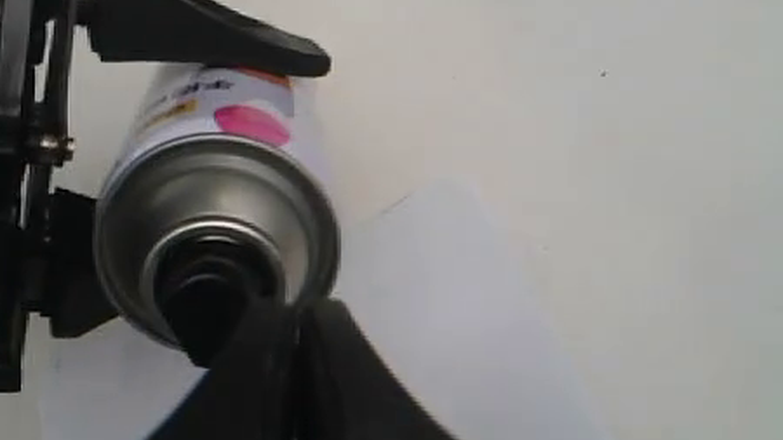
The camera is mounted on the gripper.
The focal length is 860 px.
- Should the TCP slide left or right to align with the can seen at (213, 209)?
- Left.
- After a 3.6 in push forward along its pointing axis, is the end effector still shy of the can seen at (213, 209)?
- Nope.
